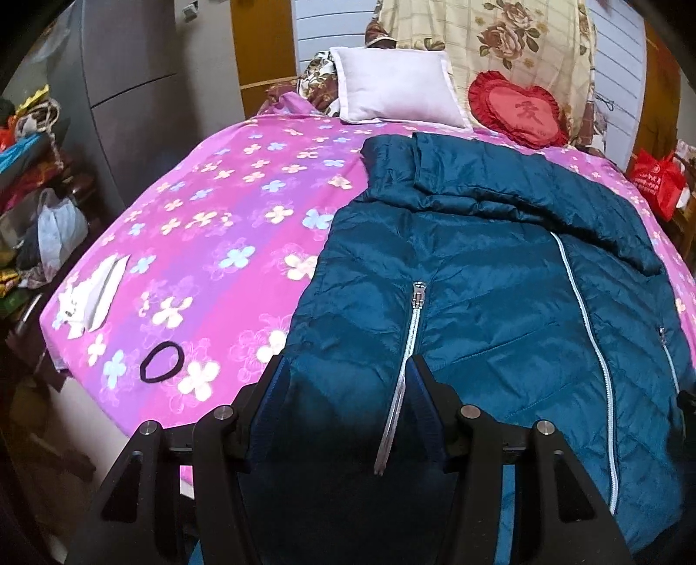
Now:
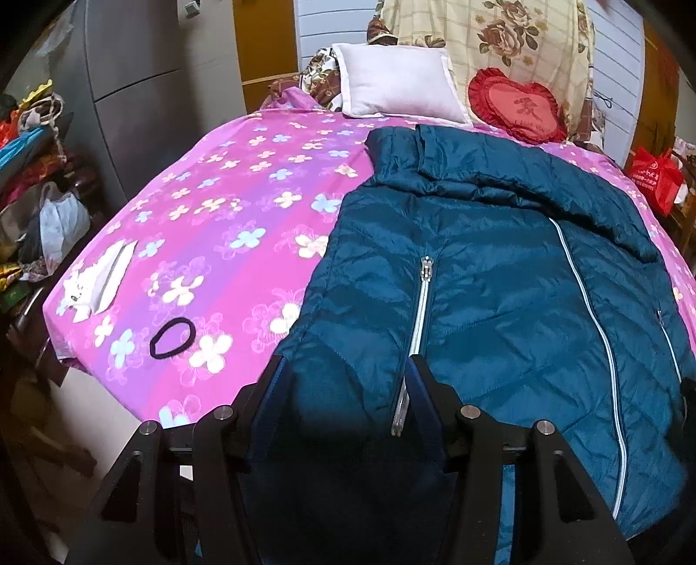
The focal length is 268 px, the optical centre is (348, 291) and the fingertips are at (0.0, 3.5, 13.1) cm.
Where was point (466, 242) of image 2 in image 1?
[462, 264]
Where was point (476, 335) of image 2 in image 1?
[467, 371]
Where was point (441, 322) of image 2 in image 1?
[430, 355]
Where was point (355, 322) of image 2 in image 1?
[340, 357]
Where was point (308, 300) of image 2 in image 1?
[293, 330]
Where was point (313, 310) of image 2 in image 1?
[299, 341]
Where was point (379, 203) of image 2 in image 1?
[371, 221]
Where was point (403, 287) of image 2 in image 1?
[392, 316]
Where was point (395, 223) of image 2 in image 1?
[387, 244]
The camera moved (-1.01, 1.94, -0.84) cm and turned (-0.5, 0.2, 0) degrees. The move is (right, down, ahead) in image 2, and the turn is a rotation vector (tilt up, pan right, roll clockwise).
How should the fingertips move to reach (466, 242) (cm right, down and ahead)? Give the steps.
In image 1: (462, 264)
Lens distortion: too large to triangulate
Estimated depth ≈ 22.7 cm
Right of the camera ≈ 10.9 cm
Down from the camera ≈ -4.5 cm
From the fingertips = (right, down, depth) - fingertips = (10.9, -4.5, 22.7) - (0.0, 3.5, 13.1) = (10.9, -8.0, 9.6) cm
Would closing now pinch that exact spot? no
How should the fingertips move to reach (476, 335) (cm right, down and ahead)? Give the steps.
In image 1: (467, 371)
Lens distortion: too large to triangulate
Estimated depth ≈ 16.2 cm
Right of the camera ≈ 8.5 cm
Down from the camera ≈ 2.9 cm
From the fingertips = (right, down, depth) - fingertips = (8.5, 2.9, 16.2) - (0.0, 3.5, 13.1) = (8.5, -0.6, 3.1) cm
Would closing now pinch that exact spot? no
